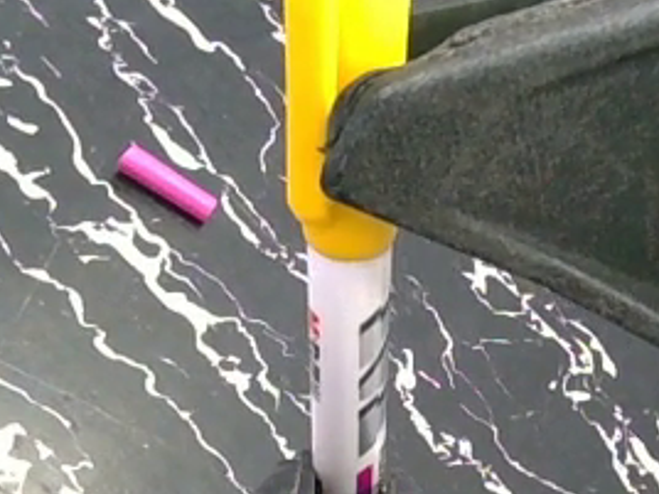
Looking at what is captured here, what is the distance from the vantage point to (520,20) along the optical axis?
98mm

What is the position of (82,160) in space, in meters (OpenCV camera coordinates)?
(-0.099, -0.034, 0.398)

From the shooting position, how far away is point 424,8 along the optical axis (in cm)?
10.7

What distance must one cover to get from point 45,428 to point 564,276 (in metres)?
0.26

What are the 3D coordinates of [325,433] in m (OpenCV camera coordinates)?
(0.000, 0.025, 0.128)

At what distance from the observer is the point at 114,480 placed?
0.33 metres

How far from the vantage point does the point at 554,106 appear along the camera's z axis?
98 millimetres

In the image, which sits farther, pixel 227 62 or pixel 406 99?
pixel 227 62

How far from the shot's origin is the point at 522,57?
9.5 cm

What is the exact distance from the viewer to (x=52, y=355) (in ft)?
1.13

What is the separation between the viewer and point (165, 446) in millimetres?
346

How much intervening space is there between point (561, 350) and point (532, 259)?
387 millimetres

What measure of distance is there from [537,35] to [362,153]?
2.0 cm

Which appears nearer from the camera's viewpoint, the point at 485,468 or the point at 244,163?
the point at 485,468

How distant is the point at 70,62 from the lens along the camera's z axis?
424 millimetres

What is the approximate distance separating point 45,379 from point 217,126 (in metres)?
0.15

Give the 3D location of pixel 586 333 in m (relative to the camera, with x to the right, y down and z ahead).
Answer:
(0.132, 0.044, 0.493)

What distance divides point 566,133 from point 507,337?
14.66 inches

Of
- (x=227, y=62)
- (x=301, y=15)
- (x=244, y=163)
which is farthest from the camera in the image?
(x=227, y=62)

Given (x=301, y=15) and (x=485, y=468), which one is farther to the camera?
(x=485, y=468)

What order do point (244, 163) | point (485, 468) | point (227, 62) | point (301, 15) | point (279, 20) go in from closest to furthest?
1. point (301, 15)
2. point (485, 468)
3. point (244, 163)
4. point (227, 62)
5. point (279, 20)

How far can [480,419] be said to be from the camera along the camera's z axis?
427 millimetres

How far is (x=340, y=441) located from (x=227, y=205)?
30.1 centimetres
